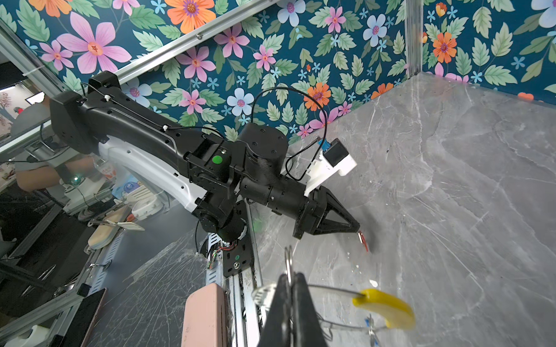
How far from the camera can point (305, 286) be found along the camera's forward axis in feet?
0.272

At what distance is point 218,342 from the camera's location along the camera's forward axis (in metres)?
0.358

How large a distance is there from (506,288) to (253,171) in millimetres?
374

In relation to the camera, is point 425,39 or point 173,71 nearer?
point 173,71

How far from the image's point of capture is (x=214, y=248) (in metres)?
0.543

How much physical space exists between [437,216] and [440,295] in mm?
129

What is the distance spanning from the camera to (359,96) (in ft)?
2.537

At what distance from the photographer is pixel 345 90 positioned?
2.470 ft

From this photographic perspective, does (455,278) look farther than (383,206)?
No

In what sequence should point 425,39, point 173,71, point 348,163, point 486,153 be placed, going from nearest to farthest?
point 348,163 < point 486,153 < point 173,71 < point 425,39

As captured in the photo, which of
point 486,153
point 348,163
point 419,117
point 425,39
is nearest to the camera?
point 348,163

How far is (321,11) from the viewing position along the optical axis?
60.5 centimetres

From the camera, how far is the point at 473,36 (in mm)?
516

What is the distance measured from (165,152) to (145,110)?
7.7 cm

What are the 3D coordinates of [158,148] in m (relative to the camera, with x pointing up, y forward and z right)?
(0.035, 0.316, -0.173)

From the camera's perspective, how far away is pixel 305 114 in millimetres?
768

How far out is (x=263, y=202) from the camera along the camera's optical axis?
32.7 centimetres

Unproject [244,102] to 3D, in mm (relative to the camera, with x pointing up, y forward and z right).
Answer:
(225, 704, -108)

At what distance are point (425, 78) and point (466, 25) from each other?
162mm

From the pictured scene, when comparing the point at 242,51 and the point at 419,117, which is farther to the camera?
the point at 242,51

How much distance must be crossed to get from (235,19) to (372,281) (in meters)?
0.650

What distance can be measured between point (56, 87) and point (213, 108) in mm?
372

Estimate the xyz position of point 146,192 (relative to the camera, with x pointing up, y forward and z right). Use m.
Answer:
(-0.061, 0.772, -0.458)
